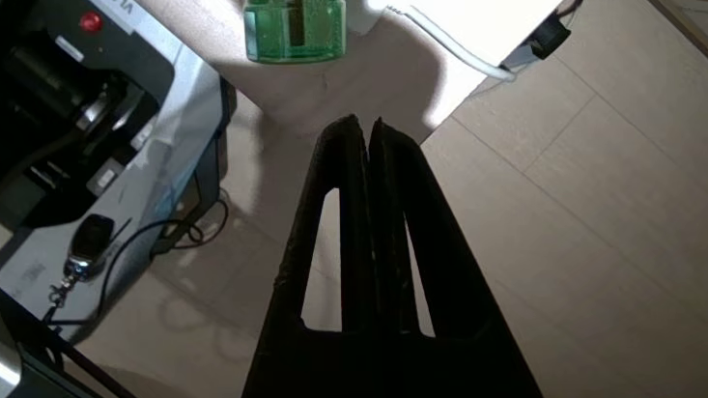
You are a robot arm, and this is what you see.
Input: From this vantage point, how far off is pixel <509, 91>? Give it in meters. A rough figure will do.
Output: approx. 1.22 m
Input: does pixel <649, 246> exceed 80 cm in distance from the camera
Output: yes
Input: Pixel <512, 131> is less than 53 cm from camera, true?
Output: no
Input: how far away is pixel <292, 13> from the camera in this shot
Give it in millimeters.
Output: approx. 264 mm
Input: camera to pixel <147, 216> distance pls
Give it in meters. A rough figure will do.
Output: approx. 0.92 m
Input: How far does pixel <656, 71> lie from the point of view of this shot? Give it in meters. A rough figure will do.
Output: approx. 1.21 m
